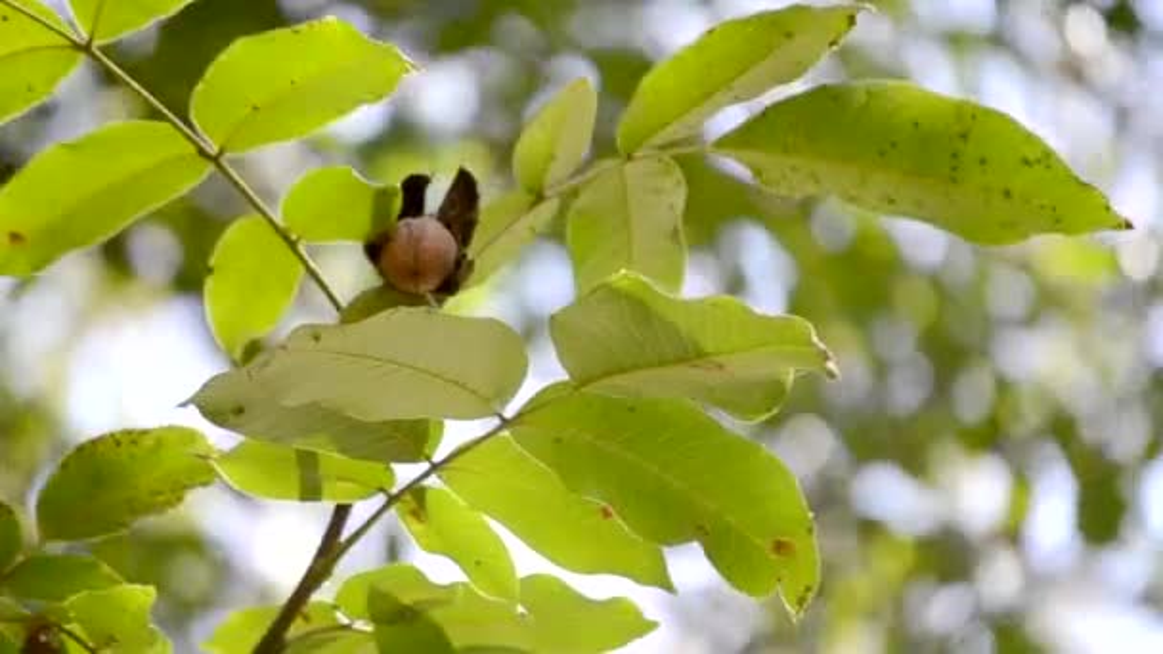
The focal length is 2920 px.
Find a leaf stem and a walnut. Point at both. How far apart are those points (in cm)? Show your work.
Leaf stem: at (222, 171), depth ≈ 114.0 cm
Walnut: at (429, 238), depth ≈ 109.6 cm
Gap across the image ≈ 8.7 cm
Depth gap = 114.0 − 109.6 = 4.4 cm
Straight-line distance = √(gap across the image² + depth gap²) = √(8.7² + 4.4²) = 9.7 cm
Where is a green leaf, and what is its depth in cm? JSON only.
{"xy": [921, 161], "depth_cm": 109.4}
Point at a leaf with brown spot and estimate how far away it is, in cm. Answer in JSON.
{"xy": [121, 480], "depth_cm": 111.7}
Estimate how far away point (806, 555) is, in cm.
105.1
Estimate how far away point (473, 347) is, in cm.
100.8
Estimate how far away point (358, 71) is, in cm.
111.0
